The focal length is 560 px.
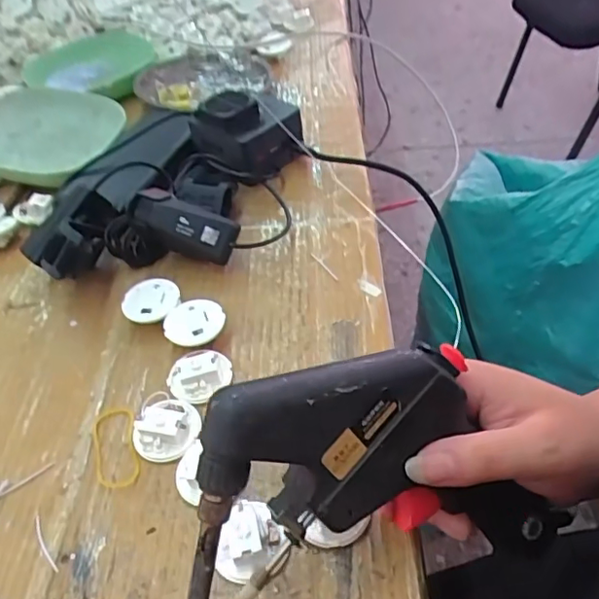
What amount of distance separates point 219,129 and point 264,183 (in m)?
0.06

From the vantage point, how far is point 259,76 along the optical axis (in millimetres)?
616

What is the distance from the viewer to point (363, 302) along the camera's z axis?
384 mm

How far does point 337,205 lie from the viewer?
0.46 m

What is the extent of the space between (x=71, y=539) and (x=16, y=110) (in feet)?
1.46

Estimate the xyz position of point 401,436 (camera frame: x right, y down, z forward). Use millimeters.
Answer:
(42, 56, 233)

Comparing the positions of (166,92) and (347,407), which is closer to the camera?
(347,407)

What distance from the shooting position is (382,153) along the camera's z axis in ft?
6.27

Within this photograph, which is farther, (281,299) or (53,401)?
(281,299)

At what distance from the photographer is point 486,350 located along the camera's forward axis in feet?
2.55

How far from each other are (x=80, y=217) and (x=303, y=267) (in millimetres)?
166

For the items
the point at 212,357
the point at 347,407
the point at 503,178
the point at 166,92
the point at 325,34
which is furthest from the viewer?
the point at 503,178

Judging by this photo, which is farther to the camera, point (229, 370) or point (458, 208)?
point (458, 208)

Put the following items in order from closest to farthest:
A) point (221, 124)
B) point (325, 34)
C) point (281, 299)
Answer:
1. point (281, 299)
2. point (221, 124)
3. point (325, 34)

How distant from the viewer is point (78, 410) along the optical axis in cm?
34.7

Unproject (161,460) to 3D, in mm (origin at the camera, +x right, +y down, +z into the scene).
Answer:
(-77, 90, 316)

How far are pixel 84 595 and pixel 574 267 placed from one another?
0.59 meters

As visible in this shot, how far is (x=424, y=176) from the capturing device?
194.4 centimetres

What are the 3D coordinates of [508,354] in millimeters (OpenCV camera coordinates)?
(283, 74, 763)

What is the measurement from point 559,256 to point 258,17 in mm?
471

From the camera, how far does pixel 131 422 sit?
13.12 inches

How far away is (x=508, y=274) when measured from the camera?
2.289 ft

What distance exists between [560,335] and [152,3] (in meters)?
0.71
